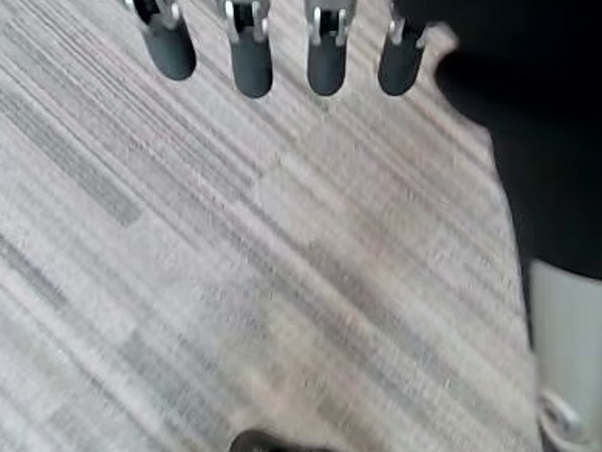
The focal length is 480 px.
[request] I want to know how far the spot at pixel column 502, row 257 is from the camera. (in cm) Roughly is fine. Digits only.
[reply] 64
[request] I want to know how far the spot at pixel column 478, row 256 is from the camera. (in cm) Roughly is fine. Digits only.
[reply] 64
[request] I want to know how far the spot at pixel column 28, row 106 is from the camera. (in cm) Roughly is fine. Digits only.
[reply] 62
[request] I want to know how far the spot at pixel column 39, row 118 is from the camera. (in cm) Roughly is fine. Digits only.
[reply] 62
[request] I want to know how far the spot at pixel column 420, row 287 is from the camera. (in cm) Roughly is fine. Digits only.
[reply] 61
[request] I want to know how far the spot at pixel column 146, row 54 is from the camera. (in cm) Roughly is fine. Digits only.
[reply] 67
